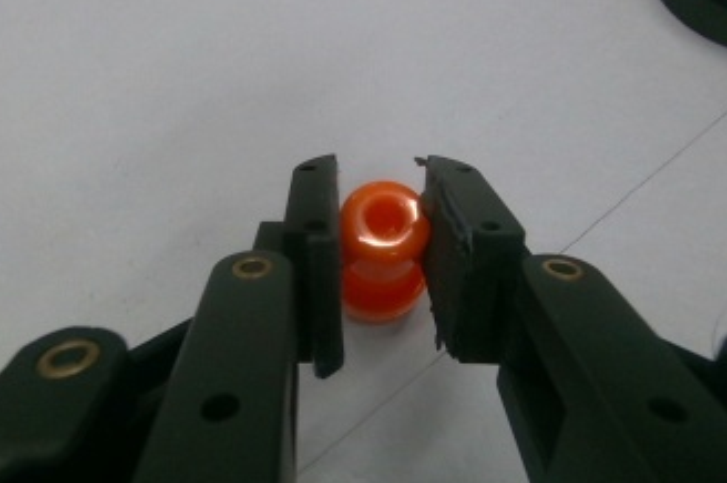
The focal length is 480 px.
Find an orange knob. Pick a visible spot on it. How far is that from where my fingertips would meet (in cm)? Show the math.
Where the fingertips would meet: at (369, 223), depth ~ 10.8 cm
Orange knob: at (384, 224), depth ~ 10.7 cm
Forward = object depth - fingertip depth = 10.7 - 10.8 = -0.1 cm
Right of the fingertips ~ 0.3 cm
Down from the fingertips ~ 0.0 cm
Total distance = sqrt(forward**2 + right**2 + down**2) = sqrt((-0.1)**2 + 0.3**2 + 0.0**2) = 0.3 cm
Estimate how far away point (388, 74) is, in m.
0.149
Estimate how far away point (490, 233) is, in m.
0.080
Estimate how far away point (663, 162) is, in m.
0.138
